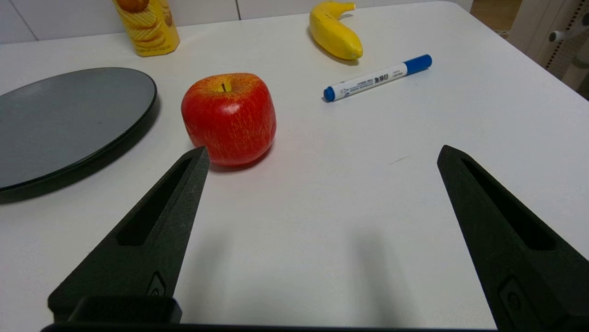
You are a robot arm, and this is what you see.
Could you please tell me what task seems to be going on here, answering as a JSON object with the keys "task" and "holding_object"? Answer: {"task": "possibly getting ready to pick up an item from the table", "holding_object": false}
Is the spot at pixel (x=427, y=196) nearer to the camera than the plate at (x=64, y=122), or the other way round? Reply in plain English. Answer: I'd say the spot at pixel (x=427, y=196).
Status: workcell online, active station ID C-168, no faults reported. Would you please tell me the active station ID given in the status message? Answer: C-168
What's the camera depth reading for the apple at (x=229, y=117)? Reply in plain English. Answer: It's about 22.4 centimeters away.
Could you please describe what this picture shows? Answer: A two-fingered gripper is open over a white tabletop holding a red apple, a gray plate, a yellow banana, a blue-and-white marker and a partly visible yellow container.
